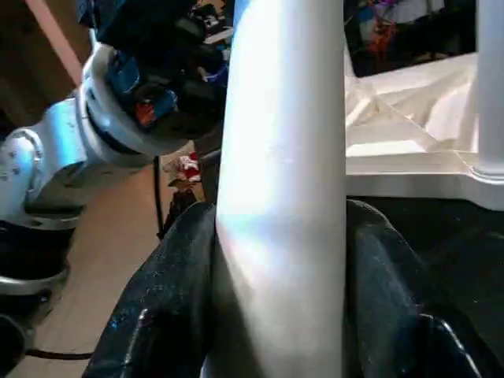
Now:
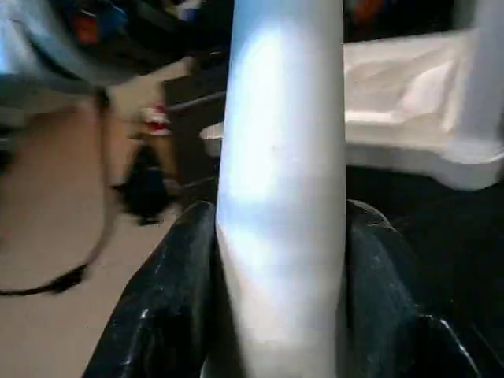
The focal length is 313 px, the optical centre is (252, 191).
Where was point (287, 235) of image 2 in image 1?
moved
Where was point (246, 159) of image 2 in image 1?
moved
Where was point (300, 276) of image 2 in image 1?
moved
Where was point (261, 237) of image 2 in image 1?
moved
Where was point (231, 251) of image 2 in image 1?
moved
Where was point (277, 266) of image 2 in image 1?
moved
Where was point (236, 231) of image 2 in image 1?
moved
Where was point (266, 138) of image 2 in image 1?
moved
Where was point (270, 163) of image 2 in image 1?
moved
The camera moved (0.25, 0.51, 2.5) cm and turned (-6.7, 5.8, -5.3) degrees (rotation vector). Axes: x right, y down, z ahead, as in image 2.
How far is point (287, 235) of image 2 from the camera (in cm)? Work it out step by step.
Same point in image 1: it moved, so can't triangulate
Depth by eye ≈ 8.2 cm
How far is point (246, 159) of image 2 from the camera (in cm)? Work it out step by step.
Same point in image 1: it moved, so can't triangulate
Depth by eye ≈ 8.9 cm
